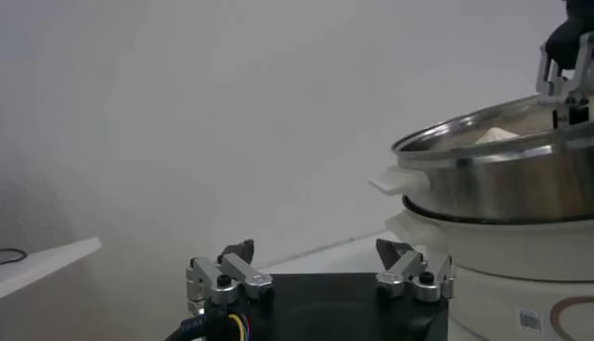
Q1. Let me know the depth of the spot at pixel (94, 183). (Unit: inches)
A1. 27.6 inches or so.

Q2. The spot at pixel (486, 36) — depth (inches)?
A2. 25.0 inches from the camera.

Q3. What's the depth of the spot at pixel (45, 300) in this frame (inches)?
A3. Depth: 29.4 inches.

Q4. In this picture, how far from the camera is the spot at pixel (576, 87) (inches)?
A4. 9.1 inches, roughly.

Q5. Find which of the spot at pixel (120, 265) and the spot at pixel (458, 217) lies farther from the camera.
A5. I think the spot at pixel (120, 265).

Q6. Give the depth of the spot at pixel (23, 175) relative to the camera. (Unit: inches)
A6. About 27.6 inches.

